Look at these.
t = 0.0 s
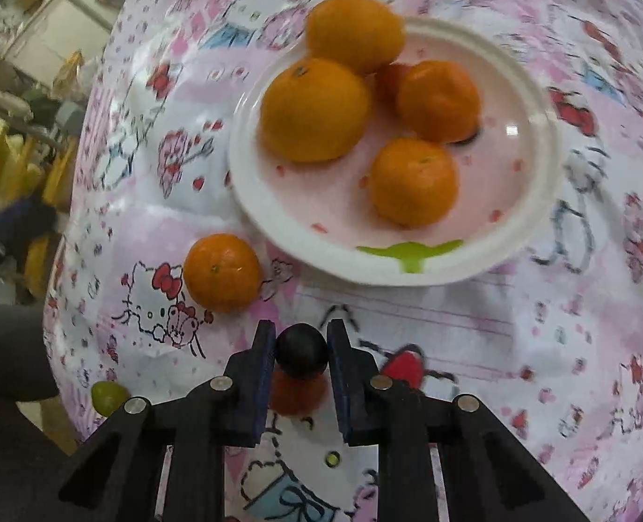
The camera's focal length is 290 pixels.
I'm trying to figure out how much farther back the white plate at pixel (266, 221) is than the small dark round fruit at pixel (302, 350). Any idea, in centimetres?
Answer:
2.8 centimeters
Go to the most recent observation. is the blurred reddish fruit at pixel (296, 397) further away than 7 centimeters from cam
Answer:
yes
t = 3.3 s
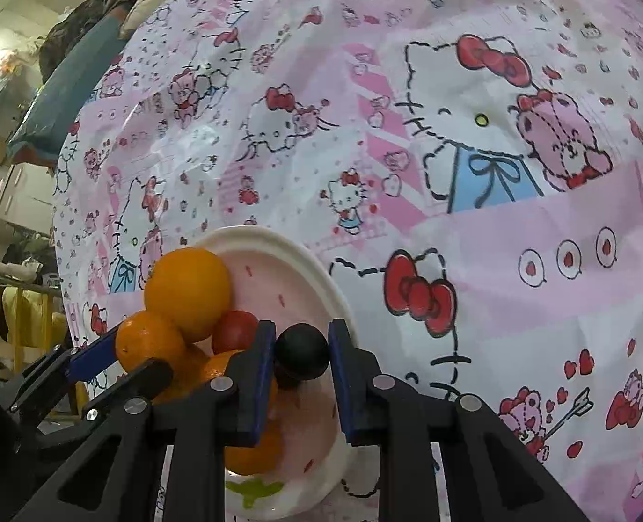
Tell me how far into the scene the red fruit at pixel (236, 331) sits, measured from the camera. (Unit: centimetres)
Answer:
17.0 centimeters
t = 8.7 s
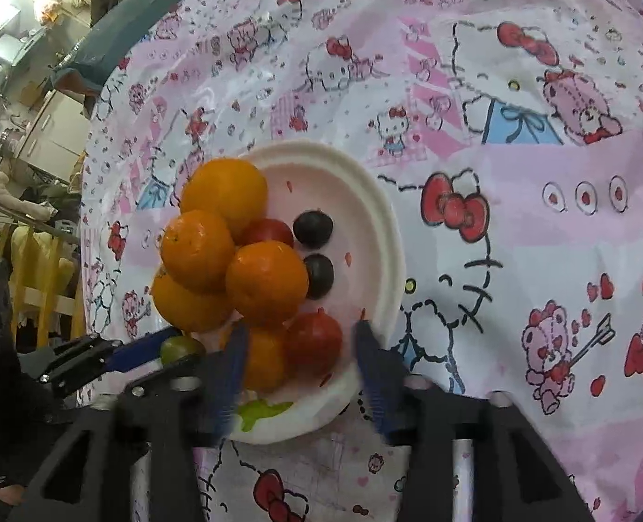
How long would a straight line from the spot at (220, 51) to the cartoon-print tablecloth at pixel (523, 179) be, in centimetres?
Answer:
35.2 centimeters
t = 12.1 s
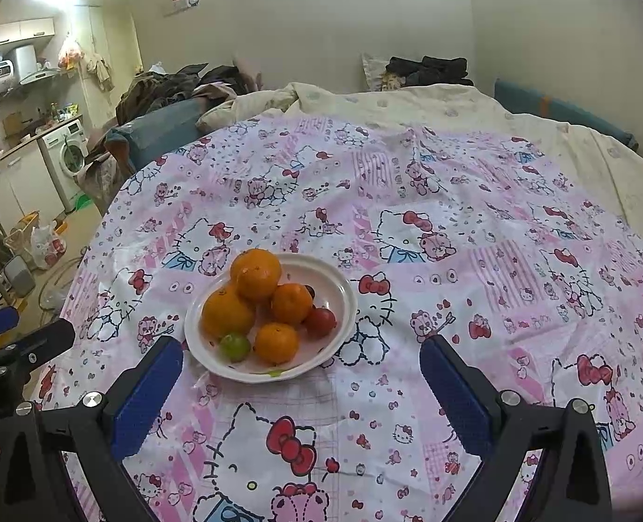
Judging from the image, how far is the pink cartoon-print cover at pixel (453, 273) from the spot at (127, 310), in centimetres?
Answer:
43.1 centimeters
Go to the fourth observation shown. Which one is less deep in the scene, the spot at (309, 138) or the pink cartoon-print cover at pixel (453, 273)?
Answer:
the pink cartoon-print cover at pixel (453, 273)
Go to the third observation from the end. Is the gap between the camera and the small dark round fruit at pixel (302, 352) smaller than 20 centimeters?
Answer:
yes
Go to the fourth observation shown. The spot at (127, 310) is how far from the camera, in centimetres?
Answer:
31.9 centimeters
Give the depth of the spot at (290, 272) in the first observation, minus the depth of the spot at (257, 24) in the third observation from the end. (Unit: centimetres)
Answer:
-7.4 centimeters
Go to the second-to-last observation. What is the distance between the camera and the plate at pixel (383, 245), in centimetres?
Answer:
13.8 centimeters
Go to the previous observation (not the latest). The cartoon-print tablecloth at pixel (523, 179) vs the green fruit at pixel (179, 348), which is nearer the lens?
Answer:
the cartoon-print tablecloth
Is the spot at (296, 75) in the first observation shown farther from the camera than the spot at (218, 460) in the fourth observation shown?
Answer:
no
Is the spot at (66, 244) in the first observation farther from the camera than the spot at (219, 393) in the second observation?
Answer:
yes
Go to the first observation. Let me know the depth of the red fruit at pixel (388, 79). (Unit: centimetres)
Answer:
14.2 centimeters
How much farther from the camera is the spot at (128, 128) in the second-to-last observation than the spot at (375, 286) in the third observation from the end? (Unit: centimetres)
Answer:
17.2 centimeters
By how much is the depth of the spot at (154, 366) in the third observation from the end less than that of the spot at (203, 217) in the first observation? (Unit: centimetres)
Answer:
6.0 centimeters
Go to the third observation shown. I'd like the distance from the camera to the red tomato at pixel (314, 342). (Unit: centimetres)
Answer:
12.6 centimeters
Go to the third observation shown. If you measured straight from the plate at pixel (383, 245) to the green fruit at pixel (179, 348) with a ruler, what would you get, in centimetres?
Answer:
14.1 centimeters
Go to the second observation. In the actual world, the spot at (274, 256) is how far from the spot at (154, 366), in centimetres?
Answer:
9.2 centimeters
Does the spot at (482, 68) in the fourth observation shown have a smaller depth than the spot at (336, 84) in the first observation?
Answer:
no
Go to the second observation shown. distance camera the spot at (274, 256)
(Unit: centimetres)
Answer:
16.8 centimeters
